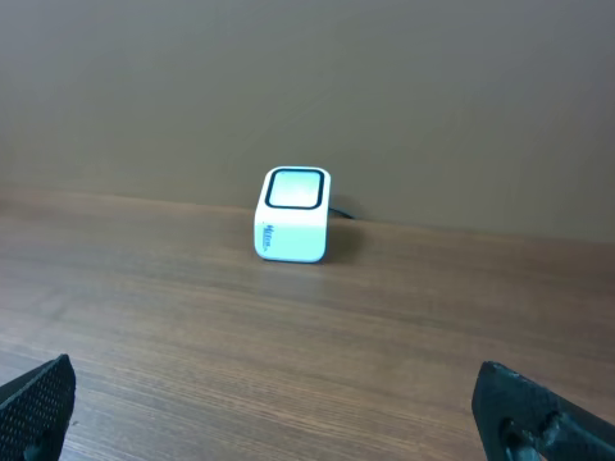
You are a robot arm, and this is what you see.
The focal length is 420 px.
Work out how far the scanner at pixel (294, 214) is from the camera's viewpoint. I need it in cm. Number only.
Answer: 51.2
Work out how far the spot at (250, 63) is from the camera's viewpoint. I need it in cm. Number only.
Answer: 58.6
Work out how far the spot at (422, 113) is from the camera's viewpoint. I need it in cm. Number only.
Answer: 56.4
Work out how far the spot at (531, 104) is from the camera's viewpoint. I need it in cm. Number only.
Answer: 53.1
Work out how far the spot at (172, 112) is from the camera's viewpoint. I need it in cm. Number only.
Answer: 64.7
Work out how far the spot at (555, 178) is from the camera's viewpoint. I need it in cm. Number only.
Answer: 56.2
